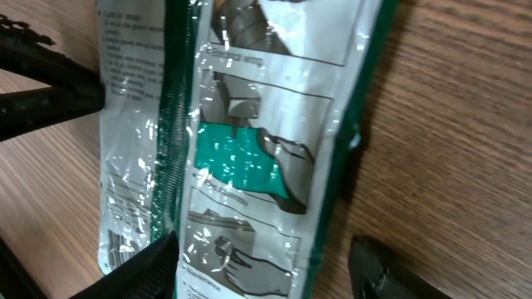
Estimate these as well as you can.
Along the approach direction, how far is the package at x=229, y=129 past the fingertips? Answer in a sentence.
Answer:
Counting only the direction the gripper points, the package at x=229, y=129 is ahead of the jaw tips by 0.018 m.
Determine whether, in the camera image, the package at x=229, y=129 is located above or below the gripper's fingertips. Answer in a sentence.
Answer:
The package at x=229, y=129 appears above the gripper's fingertips in the camera image.
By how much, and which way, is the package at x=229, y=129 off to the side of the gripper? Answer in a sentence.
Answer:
With respect to the gripper tips, the lateral displacement of the package at x=229, y=129 is 0.012 m left.
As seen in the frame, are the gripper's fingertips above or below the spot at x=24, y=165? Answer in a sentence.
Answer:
The gripper's fingertips appear below the spot at x=24, y=165 in the frame.
